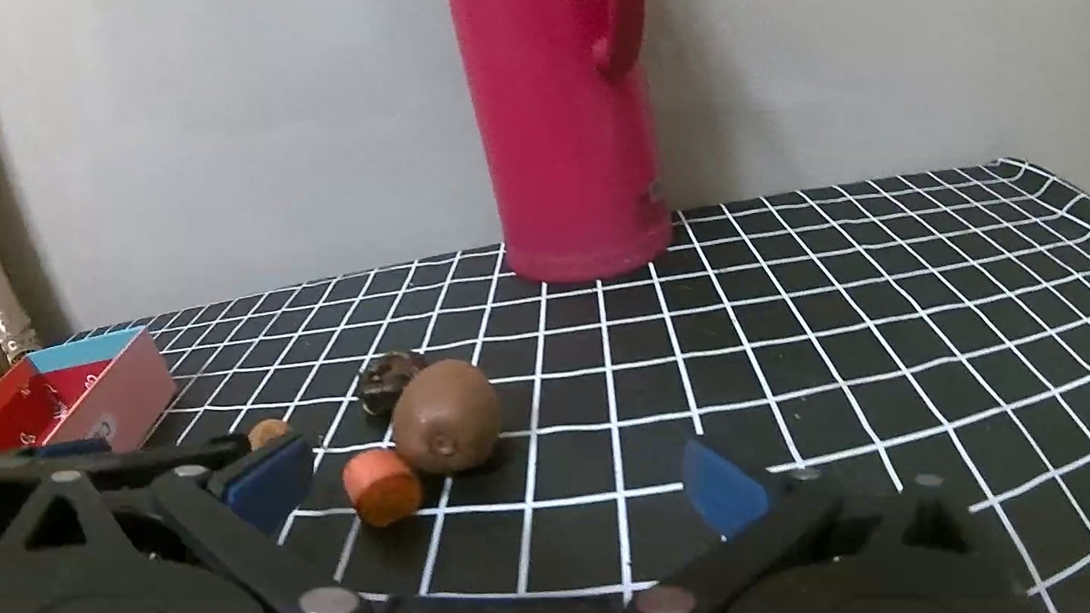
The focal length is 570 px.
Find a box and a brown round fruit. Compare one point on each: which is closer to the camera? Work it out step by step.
Box: at (105, 387), depth ≈ 30.6 cm
Brown round fruit: at (445, 418), depth ≈ 23.7 cm
Comparison: 23.7 < 30.6
Answer: brown round fruit
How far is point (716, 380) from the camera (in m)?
0.275
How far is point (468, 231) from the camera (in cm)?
52.5
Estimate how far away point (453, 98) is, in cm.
47.5
